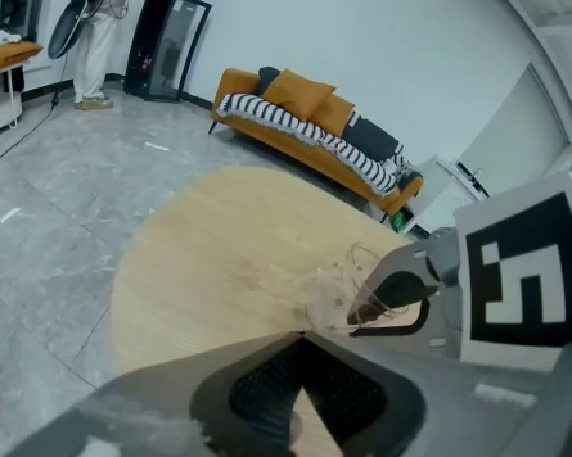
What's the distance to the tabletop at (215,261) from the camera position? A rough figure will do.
0.22 metres or so.
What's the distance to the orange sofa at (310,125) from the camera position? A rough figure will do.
1.30 metres or so.
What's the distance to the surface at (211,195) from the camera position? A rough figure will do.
0.29 metres or so.
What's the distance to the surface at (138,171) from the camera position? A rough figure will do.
0.83 metres or so.
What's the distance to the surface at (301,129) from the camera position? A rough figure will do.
1.21 metres or so.
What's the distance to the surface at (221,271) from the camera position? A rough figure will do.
0.21 metres or so.
